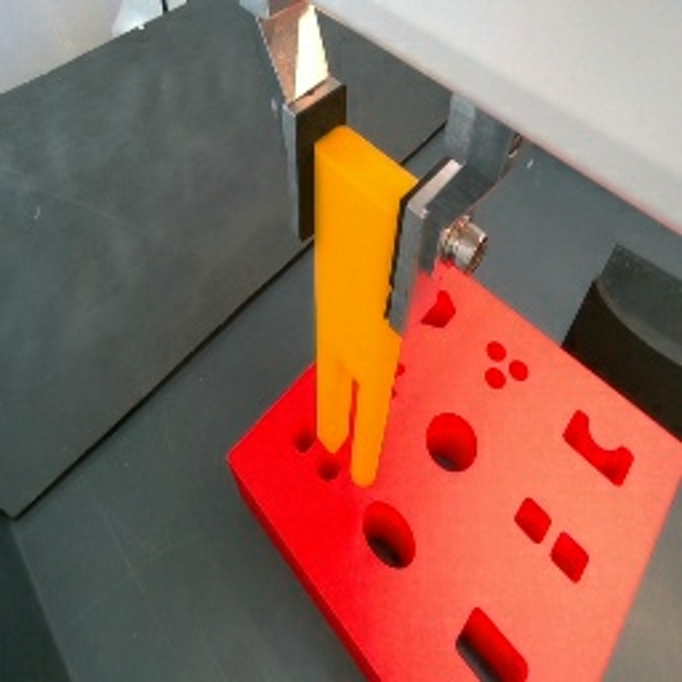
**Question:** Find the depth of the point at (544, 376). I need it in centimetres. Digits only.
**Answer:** 31.0

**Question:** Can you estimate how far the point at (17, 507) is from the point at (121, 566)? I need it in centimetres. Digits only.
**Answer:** 9.1

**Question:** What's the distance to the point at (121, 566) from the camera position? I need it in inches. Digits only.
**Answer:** 11.8

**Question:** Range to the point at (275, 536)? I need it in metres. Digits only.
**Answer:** 0.277

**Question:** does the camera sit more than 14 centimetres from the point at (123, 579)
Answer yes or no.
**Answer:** yes

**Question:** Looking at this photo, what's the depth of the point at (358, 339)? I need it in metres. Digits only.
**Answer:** 0.160

